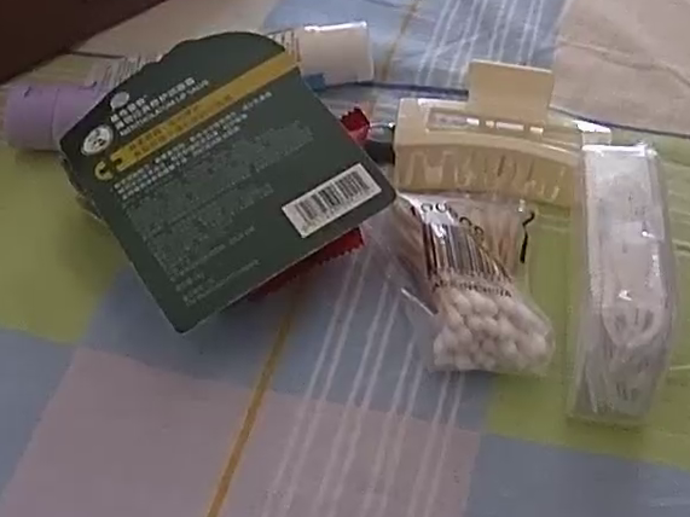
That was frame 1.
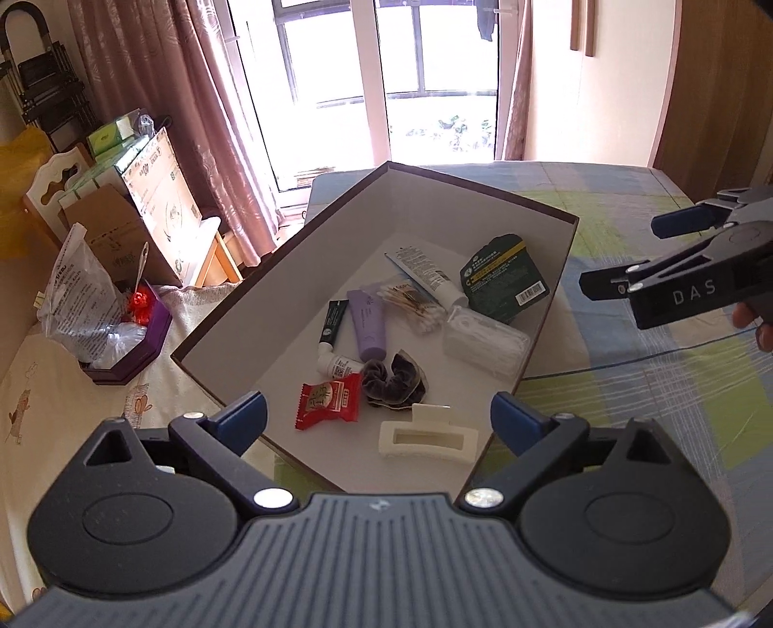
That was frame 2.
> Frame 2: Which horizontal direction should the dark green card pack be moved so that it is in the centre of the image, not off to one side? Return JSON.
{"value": "left"}
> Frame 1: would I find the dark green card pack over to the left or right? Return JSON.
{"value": "left"}
